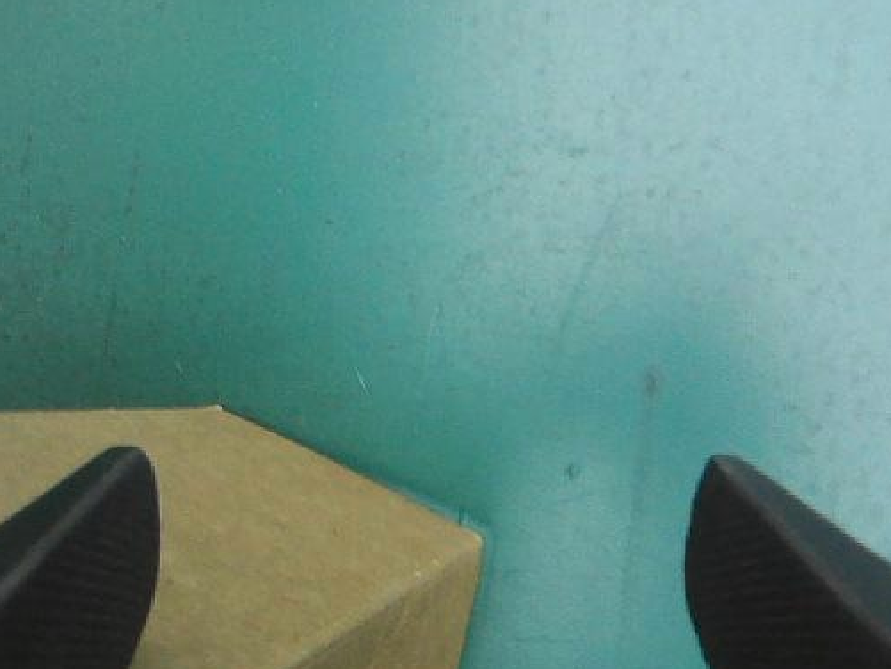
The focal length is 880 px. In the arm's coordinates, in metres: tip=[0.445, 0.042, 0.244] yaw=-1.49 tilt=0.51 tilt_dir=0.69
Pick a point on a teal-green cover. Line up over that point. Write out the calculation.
Teal-green cover: pixel (536, 203)
Going straight down, the gripper lands at: (573, 410)
Offset right in the image ≈ -0.013 m
Offset up in the image ≈ 0.066 m
Image right, in the arm's axes = (cos(yaw), sin(yaw)) = (cos(-1.49), sin(-1.49)) = (0.081, -0.997)
Image up, in the arm's axes = (-sin(yaw), cos(yaw)) = (0.997, 0.081)
Move = offset right × image right + offset up × image up = -0.013 × (0.081, -0.997) + 0.066 × (0.997, 0.081) = (0.065, 0.018) m
Target = tip + move = (0.445, 0.042) + (0.065, 0.018) = (0.510, 0.060) m
Distance to move = √(0.065² + 0.018²) = 0.067 m
Lined up already (within 0.02 m)? 0.067 ≥ 0.02, so no
